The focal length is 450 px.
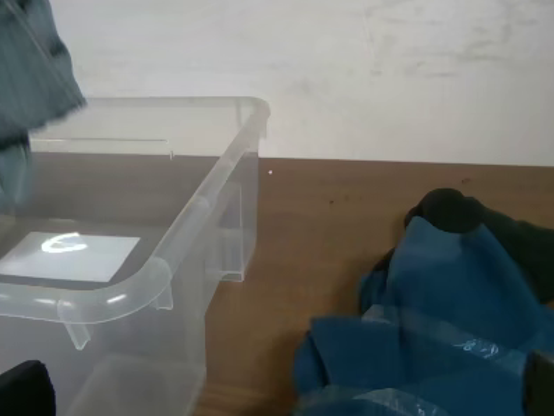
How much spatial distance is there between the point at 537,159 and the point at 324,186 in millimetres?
273

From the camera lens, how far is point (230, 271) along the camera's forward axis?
394mm

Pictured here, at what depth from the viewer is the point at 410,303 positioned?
0.262m

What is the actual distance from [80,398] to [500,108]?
1.765ft

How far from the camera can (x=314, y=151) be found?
62.2 centimetres

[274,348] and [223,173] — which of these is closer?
[223,173]

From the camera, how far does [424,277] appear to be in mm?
280

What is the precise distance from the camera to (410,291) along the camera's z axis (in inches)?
10.67

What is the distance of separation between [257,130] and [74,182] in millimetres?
226

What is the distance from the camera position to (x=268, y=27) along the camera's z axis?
1.822 ft

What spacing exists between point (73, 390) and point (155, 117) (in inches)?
10.21

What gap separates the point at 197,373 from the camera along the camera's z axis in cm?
28.9

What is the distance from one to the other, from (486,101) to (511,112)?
33 mm

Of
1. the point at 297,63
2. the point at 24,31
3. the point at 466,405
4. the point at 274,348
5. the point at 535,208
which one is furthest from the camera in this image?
the point at 297,63

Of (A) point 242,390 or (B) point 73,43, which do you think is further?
(B) point 73,43

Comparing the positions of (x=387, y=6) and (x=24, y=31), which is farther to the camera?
(x=387, y=6)

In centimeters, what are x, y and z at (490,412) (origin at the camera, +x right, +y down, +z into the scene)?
(9.6, 9.2, 20.2)

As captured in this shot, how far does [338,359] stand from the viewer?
0.232 meters

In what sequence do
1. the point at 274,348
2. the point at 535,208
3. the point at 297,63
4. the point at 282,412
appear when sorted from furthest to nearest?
the point at 297,63 → the point at 535,208 → the point at 274,348 → the point at 282,412

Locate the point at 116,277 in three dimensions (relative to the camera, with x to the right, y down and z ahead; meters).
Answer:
(-0.144, 0.062, 0.400)

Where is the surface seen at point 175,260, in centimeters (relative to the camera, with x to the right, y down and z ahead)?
(-4.5, 2.3, 19.8)

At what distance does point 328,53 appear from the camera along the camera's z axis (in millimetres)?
557

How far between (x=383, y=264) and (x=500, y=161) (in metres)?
0.342
